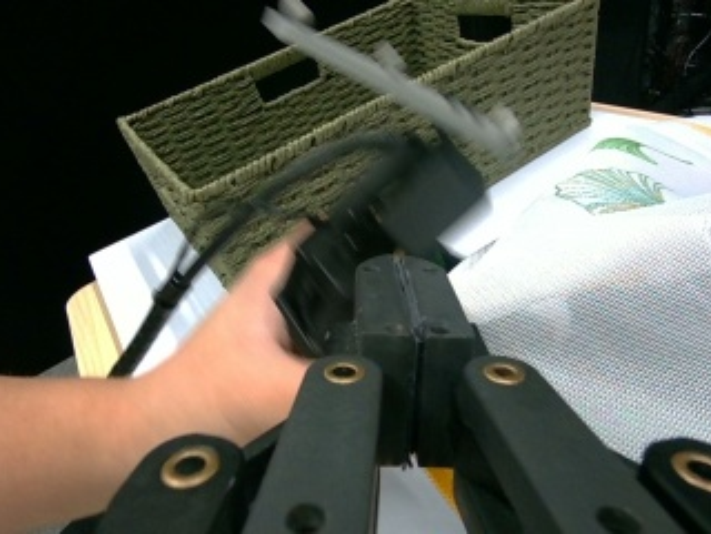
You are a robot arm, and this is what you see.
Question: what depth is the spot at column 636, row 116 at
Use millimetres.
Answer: Roughly 468 millimetres.

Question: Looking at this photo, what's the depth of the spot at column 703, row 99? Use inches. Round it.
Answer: Roughly 64 inches.

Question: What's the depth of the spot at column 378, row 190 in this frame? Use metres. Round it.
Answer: Roughly 0.14 metres.

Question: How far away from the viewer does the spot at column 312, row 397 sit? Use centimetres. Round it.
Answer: Roughly 7 centimetres.

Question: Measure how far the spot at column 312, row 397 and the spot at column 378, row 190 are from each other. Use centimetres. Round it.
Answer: Roughly 9 centimetres.

